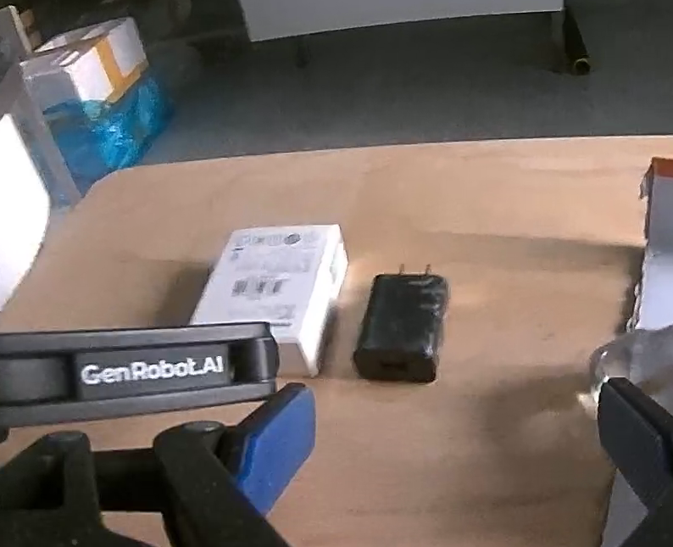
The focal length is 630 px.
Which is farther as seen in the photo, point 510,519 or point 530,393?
point 530,393

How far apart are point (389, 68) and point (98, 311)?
110.9 cm

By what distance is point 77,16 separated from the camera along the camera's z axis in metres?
1.326

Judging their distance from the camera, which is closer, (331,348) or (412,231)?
(331,348)

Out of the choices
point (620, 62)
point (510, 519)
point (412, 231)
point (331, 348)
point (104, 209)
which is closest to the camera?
point (510, 519)

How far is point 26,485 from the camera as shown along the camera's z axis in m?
0.079

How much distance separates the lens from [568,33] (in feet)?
4.049

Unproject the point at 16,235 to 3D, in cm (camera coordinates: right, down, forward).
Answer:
(-36.2, -3.8, 64.7)

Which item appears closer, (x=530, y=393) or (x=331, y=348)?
(x=530, y=393)

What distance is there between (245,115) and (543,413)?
118.2 cm

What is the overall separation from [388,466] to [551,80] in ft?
3.583

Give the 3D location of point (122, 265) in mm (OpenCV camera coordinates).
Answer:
(-130, -4, 368)

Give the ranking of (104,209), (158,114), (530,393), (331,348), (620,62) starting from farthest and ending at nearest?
1. (158,114)
2. (620,62)
3. (104,209)
4. (331,348)
5. (530,393)

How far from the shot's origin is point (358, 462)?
0.235m

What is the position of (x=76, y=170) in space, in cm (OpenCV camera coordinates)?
(-53.0, -19.8, 119.3)

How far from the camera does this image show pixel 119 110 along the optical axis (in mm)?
1205

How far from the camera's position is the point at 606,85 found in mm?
1096

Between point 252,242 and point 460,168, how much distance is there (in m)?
0.131

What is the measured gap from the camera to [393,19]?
1.059 metres

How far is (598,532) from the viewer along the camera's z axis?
7.42 inches

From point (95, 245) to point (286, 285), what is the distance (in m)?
0.176

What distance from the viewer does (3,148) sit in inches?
25.62

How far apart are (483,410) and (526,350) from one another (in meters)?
0.034
